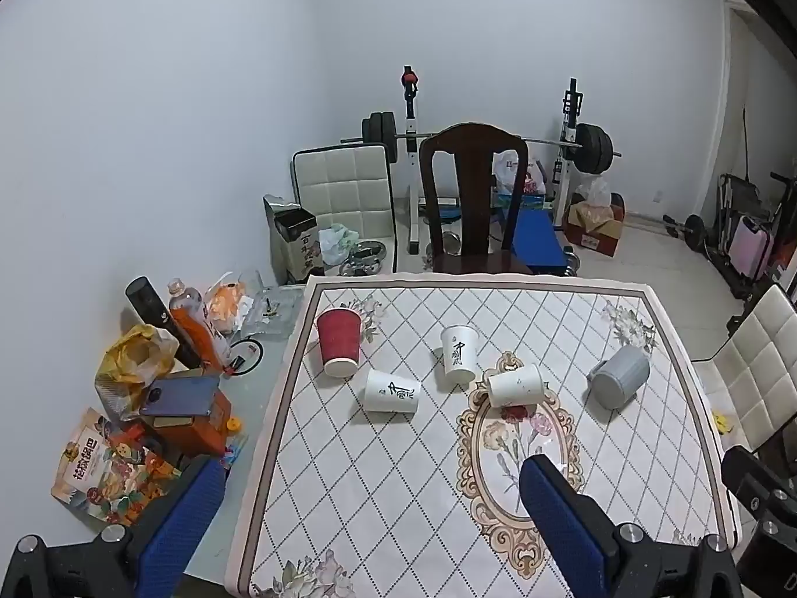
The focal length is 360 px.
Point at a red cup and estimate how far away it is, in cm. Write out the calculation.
Position in the image: (339, 342)
Edges: (336, 308), (346, 378)
Span in the image = √((346 - 336)² + (378 - 308)²) = 71 px
True span ≈ 13.6 cm
Distance = focal length × true span / span in the image = 360 × 13.6 / 71 = 69.0 cm
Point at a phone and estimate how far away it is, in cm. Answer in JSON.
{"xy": [180, 394], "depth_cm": 53.3}
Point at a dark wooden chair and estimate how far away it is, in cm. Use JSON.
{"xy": [473, 202], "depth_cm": 126.3}
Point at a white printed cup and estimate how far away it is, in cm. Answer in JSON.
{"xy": [391, 392], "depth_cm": 57.5}
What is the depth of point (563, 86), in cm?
158.0
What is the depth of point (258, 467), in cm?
57.3
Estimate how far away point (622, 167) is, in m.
1.920
